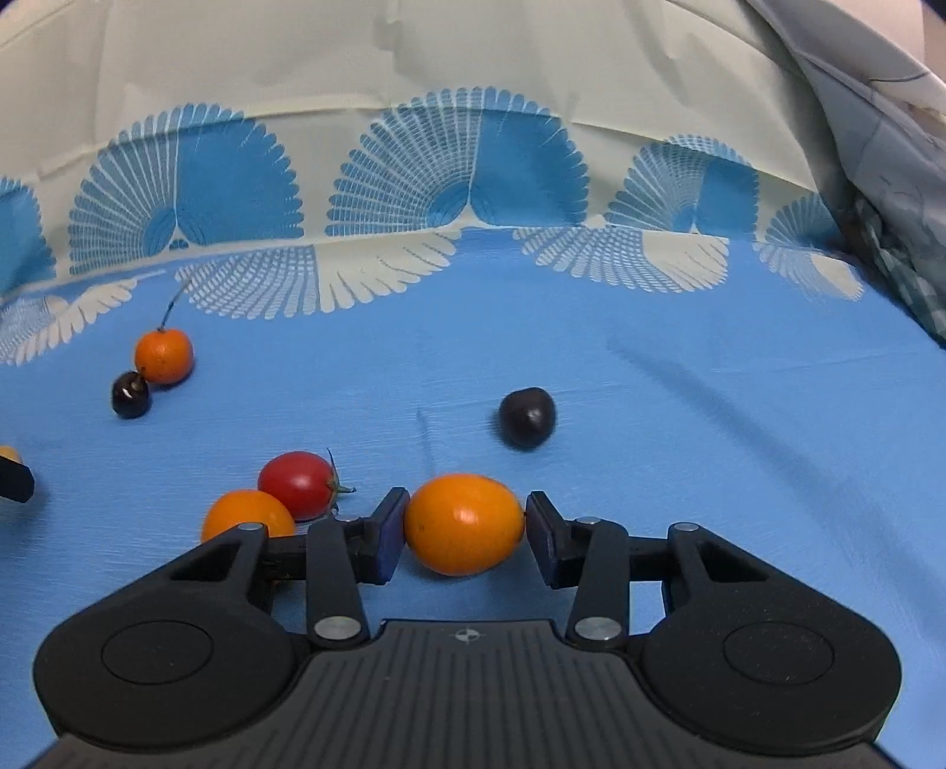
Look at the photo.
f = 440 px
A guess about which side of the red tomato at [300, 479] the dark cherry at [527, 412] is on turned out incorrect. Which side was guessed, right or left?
left
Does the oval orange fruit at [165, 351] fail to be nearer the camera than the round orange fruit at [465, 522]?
yes
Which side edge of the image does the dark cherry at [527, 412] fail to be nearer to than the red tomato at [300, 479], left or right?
left
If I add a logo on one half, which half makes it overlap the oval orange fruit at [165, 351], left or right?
left
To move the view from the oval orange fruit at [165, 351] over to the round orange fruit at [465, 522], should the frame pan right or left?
right
